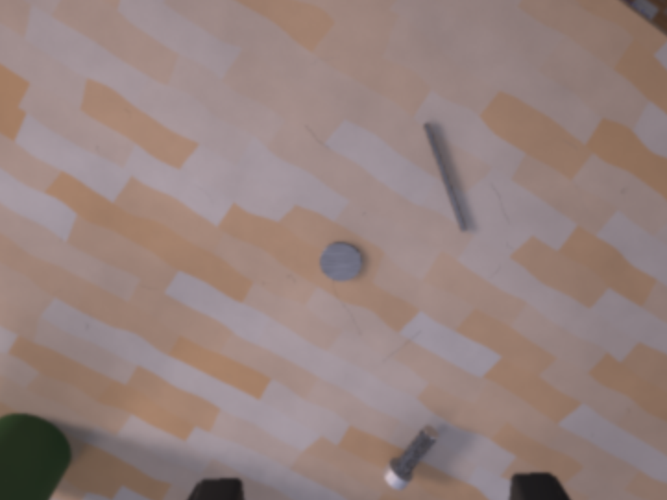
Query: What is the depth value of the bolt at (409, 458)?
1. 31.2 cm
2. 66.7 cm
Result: 1.
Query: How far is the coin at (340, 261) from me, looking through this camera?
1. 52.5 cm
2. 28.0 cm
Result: 2.
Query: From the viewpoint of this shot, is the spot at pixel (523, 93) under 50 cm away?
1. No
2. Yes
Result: 2.
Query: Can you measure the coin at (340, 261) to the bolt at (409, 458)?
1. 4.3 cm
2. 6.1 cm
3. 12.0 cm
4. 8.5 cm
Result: 3.
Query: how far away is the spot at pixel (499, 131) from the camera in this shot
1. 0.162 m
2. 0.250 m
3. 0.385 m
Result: 2.
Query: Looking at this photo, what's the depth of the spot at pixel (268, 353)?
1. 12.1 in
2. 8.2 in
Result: 1.
